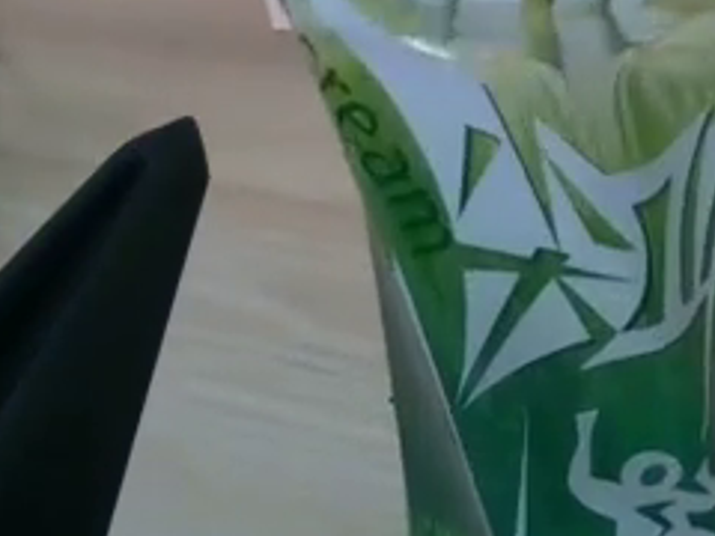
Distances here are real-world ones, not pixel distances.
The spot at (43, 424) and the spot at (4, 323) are 1.2 centimetres apart.
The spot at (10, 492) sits 8.1 centimetres from the camera.
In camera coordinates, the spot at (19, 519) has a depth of 8.2 centimetres.
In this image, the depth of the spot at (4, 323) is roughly 9.4 centimetres.
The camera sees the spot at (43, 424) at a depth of 8.6 centimetres.
